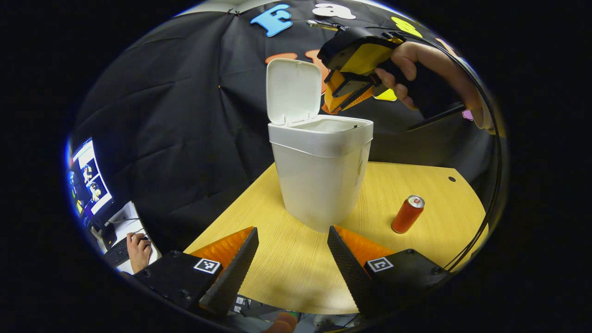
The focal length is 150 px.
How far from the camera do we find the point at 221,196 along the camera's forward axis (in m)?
0.765

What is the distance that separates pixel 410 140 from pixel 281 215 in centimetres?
64.2

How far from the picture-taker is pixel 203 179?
0.665 metres

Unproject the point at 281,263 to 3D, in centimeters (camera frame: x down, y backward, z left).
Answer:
(23.5, -26.9, 2.9)

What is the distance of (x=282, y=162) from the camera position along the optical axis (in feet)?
1.070

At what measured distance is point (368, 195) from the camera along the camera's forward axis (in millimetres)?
462

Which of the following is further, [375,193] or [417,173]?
[417,173]

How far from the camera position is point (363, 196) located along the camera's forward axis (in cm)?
46.2

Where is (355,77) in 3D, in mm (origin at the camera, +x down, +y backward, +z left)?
(-131, -137, -75)

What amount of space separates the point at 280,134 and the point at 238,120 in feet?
1.678

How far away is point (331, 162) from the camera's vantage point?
0.236 metres

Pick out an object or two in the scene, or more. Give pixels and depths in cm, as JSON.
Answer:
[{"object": "upright lid", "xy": [293, 90], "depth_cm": 30.3}, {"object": "table", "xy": [296, 277], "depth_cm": 23.4}, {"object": "bin", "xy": [321, 175], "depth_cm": 25.7}]

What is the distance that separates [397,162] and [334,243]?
0.692 meters

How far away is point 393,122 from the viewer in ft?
1.585

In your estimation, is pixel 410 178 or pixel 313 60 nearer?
pixel 313 60

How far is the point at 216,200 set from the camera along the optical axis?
743 mm

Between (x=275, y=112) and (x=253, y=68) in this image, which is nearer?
(x=275, y=112)

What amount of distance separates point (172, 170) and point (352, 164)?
0.729 meters
